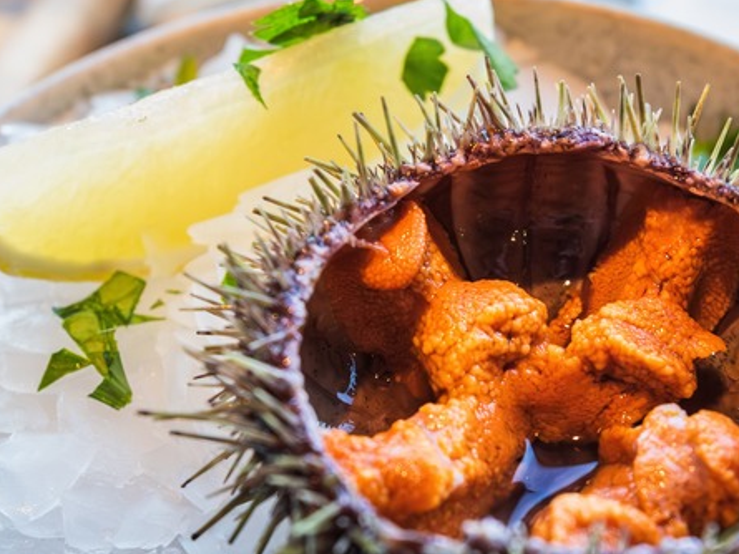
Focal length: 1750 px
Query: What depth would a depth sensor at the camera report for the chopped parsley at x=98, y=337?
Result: 20.5 cm
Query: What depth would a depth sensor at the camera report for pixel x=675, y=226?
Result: 18.9 cm
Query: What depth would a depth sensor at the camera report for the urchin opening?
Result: 18.7 cm
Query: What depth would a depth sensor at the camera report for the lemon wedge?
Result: 20.8 cm
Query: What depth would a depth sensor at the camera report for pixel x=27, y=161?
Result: 20.4 cm
